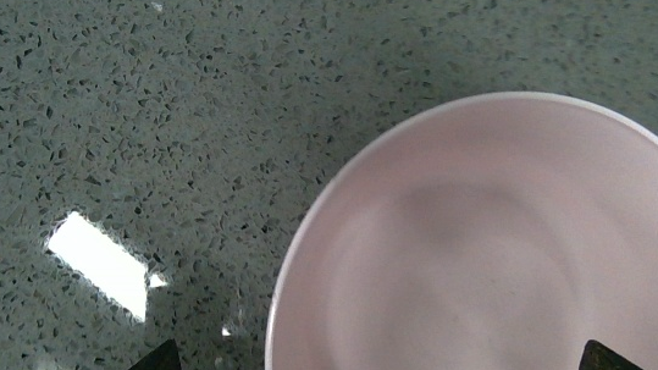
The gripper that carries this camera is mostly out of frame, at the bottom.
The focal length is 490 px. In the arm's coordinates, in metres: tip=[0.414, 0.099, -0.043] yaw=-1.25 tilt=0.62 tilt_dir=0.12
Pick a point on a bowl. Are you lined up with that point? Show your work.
Bowl: at (510, 228)
Spot straight below the gripper: (335, 330)
Error right in the image ≈ 0.055 m
Error up in the image ≈ 0.031 m
Image right, in the arm's axes = (cos(yaw), sin(yaw)) = (cos(-1.25), sin(-1.25)) = (0.315, -0.949)
Image up, in the arm's axes = (-sin(yaw), cos(yaw)) = (0.949, 0.315)
Move = error right × image right + error up × image up = 0.055 × (0.315, -0.949) + 0.031 × (0.949, 0.315) = (0.047, -0.042) m
Target = tip + move = (0.414, 0.099) + (0.047, -0.042) = (0.461, 0.057) m
Distance to move = √(0.047² + (-0.042)²) = 0.063 m
Lined up (within 0.02 m)? 0.063 ≥ 0.02, so no
